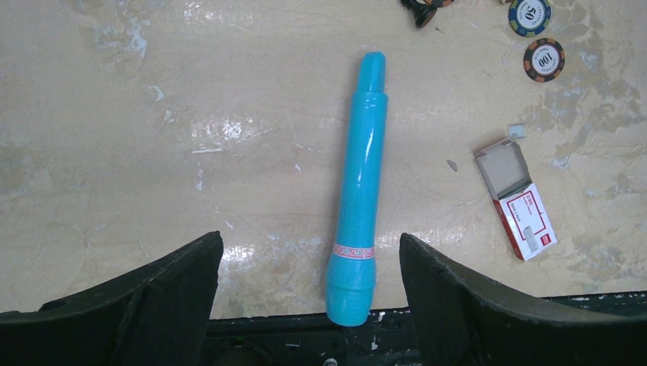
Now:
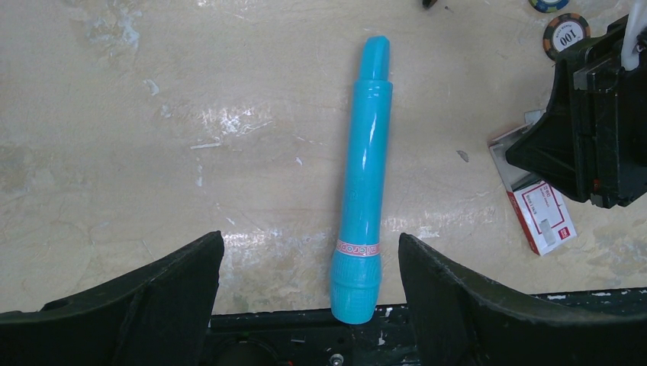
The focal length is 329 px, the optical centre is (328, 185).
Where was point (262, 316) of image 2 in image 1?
[257, 321]
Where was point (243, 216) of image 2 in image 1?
[242, 220]
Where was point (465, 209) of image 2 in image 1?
[454, 216]
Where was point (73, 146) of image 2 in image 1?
[74, 148]
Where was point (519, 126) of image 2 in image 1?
[503, 139]
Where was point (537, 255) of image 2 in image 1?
[521, 260]
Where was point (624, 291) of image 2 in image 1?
[601, 296]
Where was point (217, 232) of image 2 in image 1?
on the gripper
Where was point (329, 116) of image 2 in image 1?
[327, 125]
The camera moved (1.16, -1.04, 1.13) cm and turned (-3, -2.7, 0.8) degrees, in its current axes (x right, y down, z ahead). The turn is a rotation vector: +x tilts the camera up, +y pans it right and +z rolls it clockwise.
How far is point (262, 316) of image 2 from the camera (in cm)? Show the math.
Match in image 1: (257, 321)
Lens distortion: small
With the camera's turn undone = (257, 321) rotated by (3, 2.7, -0.8) degrees = (276, 301)
Shift in y = 301 - 316 = -15 px
Pixels from centre = 301 - 185 = 116 px
Depth = (focal length * move down - pixels from centre * move ahead) / shift = (329 * (-1.04) - 116 * 1.13) / (-15) = (-342.16 - 131.08) / (-15) = -473.24 / (-15) = 31.5 cm
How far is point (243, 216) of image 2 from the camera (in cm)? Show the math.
Match in image 1: (242, 220)
Lens distortion: small
With the camera's turn undone = (242, 220) rotated by (3, 2.7, -0.8) degrees = (259, 203)
Shift in x = 259 - 243 = 16 px
Pixels from centre = 259 - 328 = -69 px
Depth = (focal length * move right - pixels from centre * move ahead) / shift = (329 * 1.16 - (-69) * 1.13) / 16 = (381.64 - (-77.97)) / 16 = 459.61 / 16 = 28.7 cm
